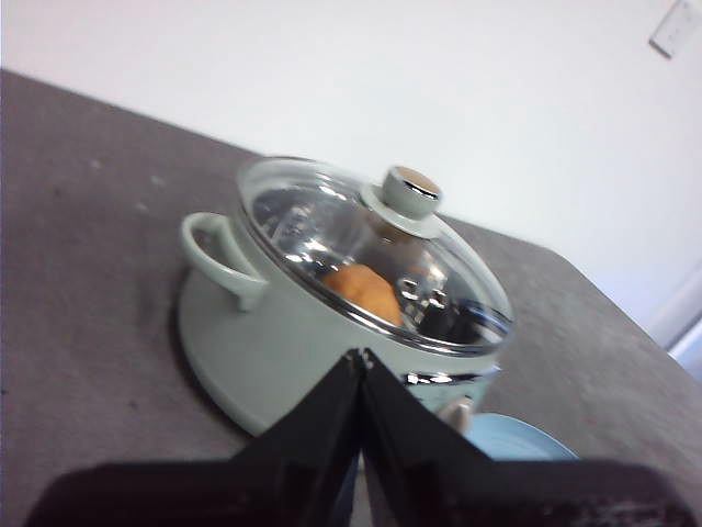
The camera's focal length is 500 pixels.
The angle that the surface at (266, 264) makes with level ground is 76°.
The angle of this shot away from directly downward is 64°.
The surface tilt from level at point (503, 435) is 35°.
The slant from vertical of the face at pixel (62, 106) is 90°.
